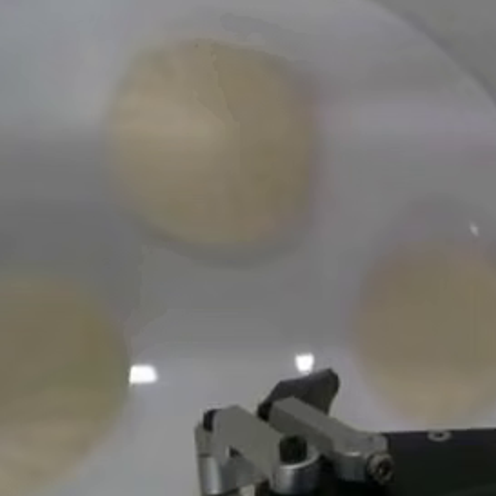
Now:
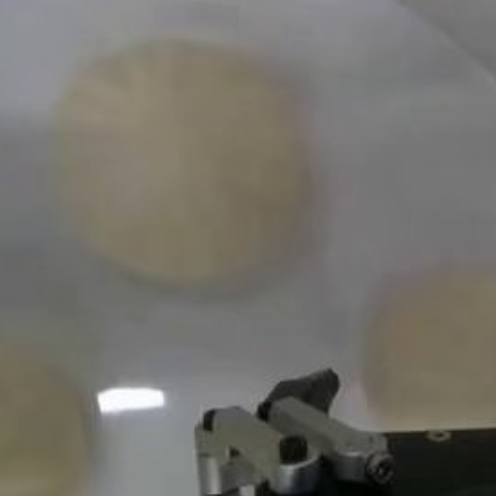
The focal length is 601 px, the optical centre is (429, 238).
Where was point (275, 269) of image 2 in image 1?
[285, 240]
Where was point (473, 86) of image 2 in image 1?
[459, 90]
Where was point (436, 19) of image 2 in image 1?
[430, 30]
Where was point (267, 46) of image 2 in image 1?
[285, 49]
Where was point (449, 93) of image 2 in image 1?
[438, 95]
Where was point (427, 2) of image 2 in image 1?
[422, 16]
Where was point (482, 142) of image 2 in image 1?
[465, 139]
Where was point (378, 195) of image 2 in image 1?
[375, 180]
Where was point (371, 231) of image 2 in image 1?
[368, 211]
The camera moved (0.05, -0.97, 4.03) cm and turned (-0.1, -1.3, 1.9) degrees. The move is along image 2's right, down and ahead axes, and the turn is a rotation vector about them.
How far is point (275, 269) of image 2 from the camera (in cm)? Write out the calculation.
In image 1: (285, 240)
Lens distortion: small
With the camera's turn undone = (285, 240) rotated by (0.1, 1.3, -1.9) degrees = (299, 243)
Shift in y = 243 - 269 = -26 px
Pixels from centre = 243 - 238 = 5 px
Depth = (focal length * move down - pixels from centre * move ahead) / shift = (601 * (-0.97) - 5 * 4.03) / (-26) = (-582.97 - 20.15) / (-26) = -603.12 / (-26) = 23.2 cm
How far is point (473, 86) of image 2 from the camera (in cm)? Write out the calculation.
In image 1: (459, 90)
Lens distortion: small
With the camera's turn undone = (459, 90) rotated by (0.1, 1.3, -1.9) degrees = (468, 88)
Shift in x = 468 - 473 = -5 px, too small to triangulate
Depth: about 24.8 cm
